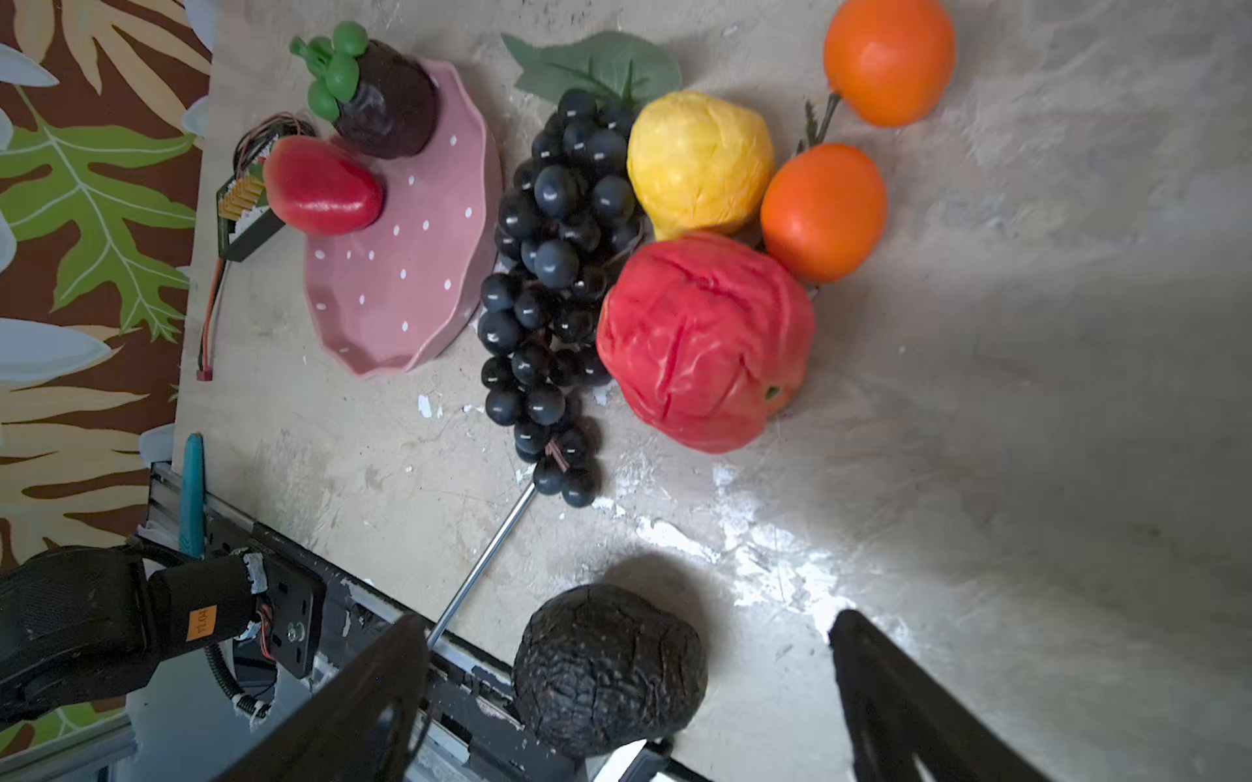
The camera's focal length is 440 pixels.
The longest side of the dark bumpy avocado at (610,669) is approximately 0.076 m.
As far as I can tell, the pink dotted fruit bowl at (393,281) is 0.301 m from the camera.
